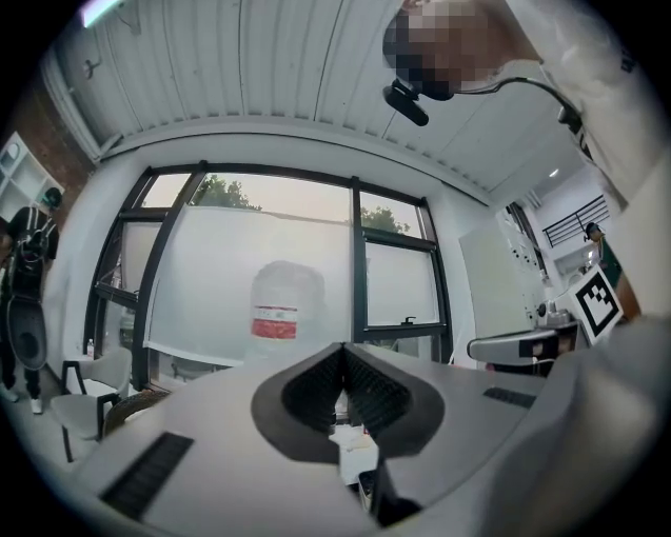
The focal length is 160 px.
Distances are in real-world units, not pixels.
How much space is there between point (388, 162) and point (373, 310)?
4.769 feet

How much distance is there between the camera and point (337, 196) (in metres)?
1.513

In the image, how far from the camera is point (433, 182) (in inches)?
61.34

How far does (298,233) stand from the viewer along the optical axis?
1288 mm

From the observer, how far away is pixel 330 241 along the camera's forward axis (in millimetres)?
1322

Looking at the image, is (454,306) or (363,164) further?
(363,164)

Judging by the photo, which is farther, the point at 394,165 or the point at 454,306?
the point at 394,165

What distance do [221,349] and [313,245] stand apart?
1026 millimetres

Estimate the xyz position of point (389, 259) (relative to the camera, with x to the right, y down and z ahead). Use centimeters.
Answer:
(47.7, -8.0, 136.7)

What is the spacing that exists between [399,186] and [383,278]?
1143 millimetres

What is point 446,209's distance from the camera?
1441 millimetres

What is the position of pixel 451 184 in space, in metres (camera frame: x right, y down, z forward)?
(1.429, -1.045, 1.571)

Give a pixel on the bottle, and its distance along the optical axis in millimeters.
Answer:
(285, 305), 491 millimeters

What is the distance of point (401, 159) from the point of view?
4.539 ft

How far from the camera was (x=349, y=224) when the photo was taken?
4.620ft

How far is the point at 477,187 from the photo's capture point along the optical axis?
1.657 metres

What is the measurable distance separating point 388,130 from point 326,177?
2.686ft

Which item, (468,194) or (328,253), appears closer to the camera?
(328,253)
